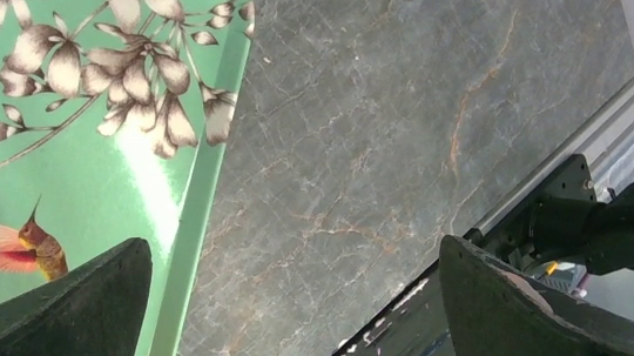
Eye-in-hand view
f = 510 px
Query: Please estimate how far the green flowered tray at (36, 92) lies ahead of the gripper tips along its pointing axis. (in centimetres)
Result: 14 centimetres
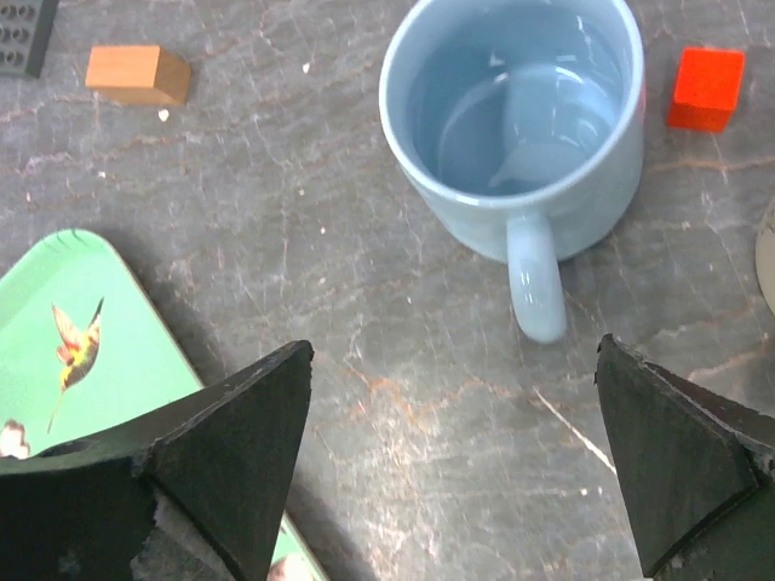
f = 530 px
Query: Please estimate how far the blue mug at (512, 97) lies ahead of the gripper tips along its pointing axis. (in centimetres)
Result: 16 centimetres
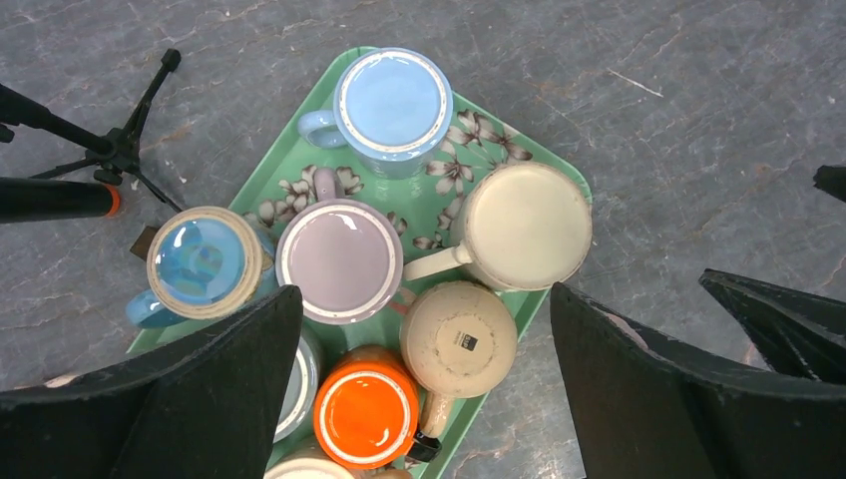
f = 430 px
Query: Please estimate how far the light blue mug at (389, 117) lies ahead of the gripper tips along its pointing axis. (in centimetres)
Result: 23 centimetres
